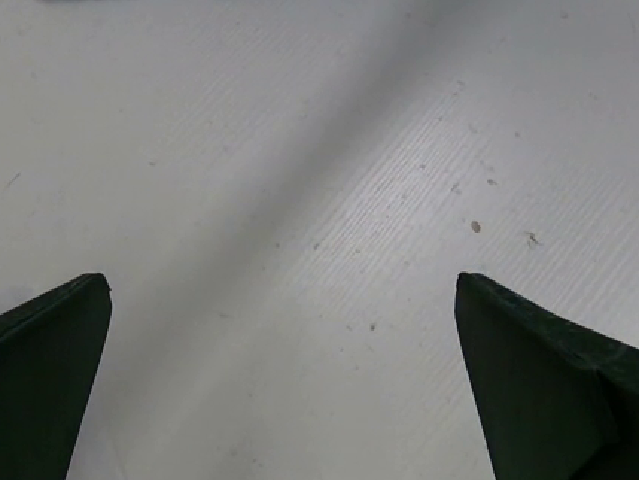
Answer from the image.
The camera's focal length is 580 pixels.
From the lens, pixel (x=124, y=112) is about 32cm away.
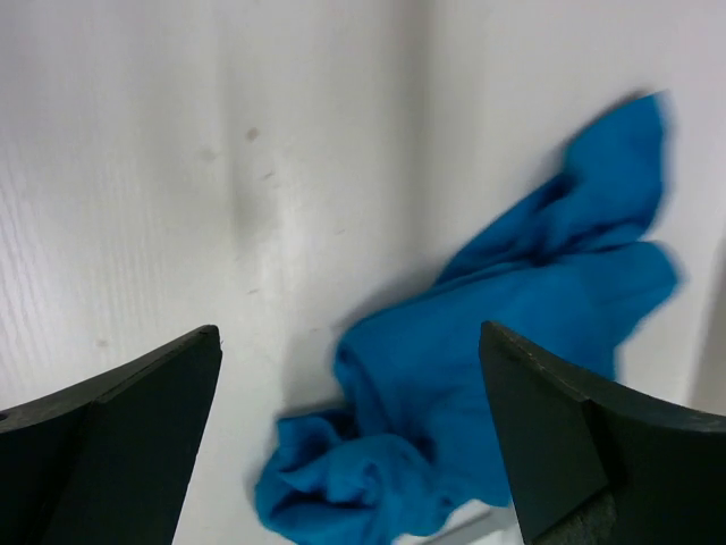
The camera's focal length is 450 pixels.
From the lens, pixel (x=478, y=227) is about 33cm away.
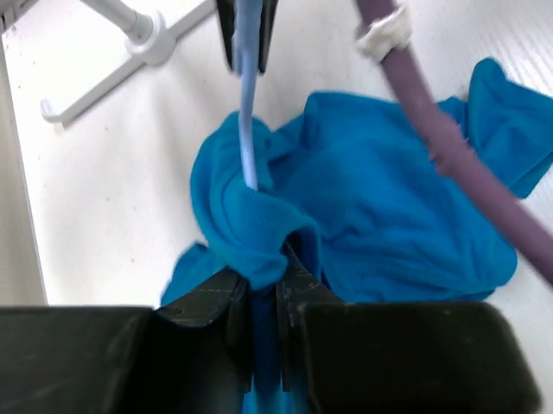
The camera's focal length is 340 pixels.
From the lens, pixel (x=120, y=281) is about 40cm away.
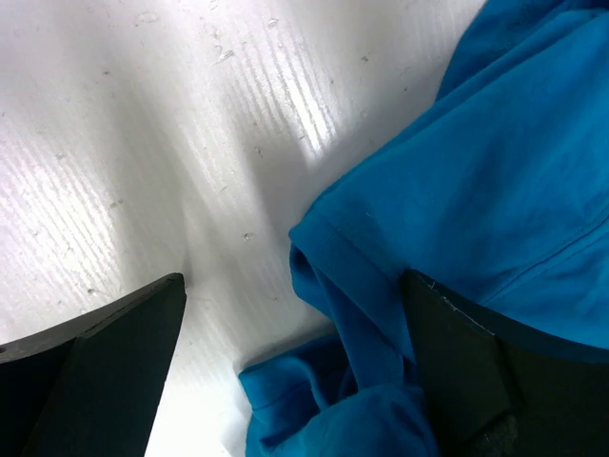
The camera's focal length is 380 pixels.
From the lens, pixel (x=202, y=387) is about 18cm away.
